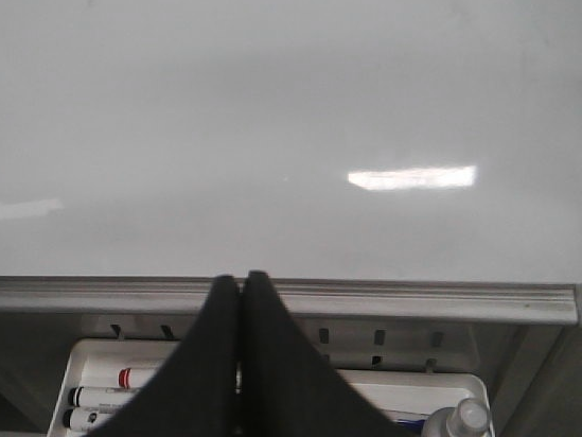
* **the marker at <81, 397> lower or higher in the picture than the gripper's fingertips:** lower
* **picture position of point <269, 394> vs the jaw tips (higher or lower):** lower
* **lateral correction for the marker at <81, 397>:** left
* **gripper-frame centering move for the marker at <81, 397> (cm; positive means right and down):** -12.2, 22.6
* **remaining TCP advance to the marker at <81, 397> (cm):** 21.2
